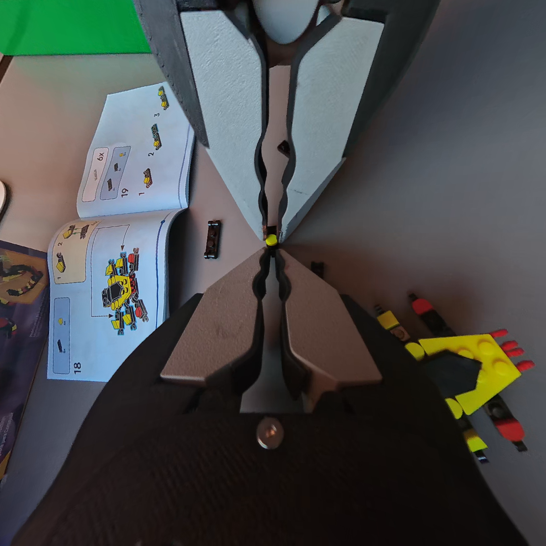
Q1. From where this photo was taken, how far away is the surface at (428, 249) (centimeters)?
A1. 13.7 centimeters

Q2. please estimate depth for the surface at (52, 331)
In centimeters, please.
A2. 17.0 centimeters

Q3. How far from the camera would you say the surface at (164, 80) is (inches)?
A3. 8.6 inches

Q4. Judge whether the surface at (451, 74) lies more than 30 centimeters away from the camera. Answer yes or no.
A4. No

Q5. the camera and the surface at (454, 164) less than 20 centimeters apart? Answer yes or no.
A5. Yes

